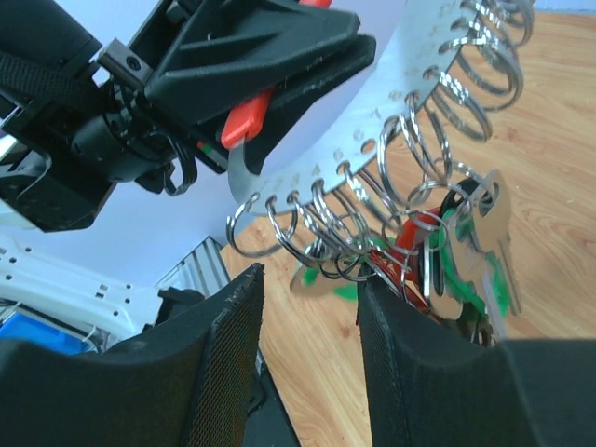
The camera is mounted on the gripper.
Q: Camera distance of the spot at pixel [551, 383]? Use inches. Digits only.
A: 1.2
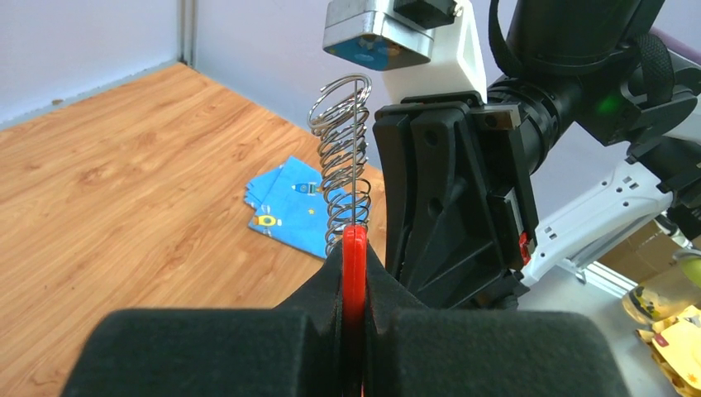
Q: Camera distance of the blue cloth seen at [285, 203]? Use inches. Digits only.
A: 23.9
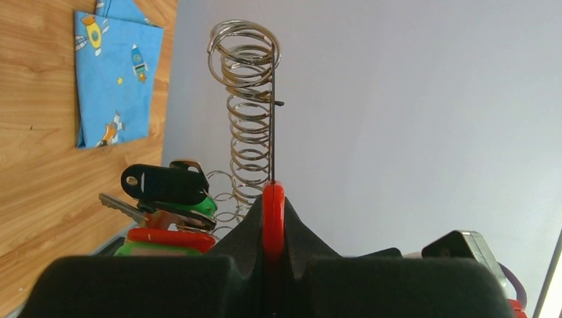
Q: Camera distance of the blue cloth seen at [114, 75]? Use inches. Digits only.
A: 16.7
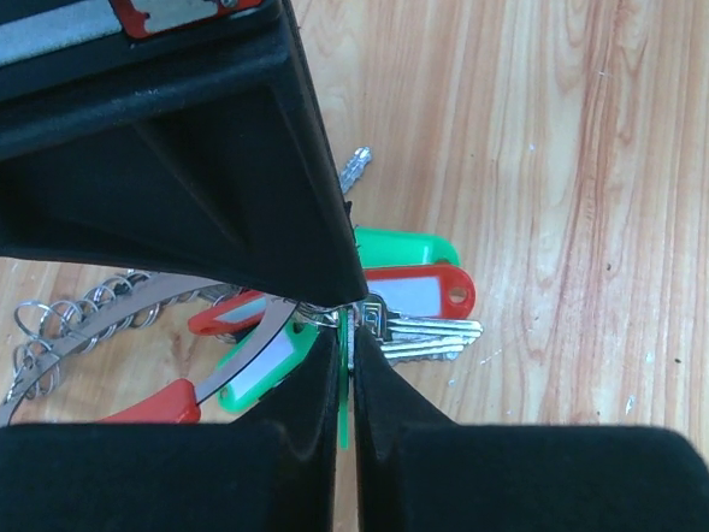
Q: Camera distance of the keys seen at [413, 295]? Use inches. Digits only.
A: 7.0
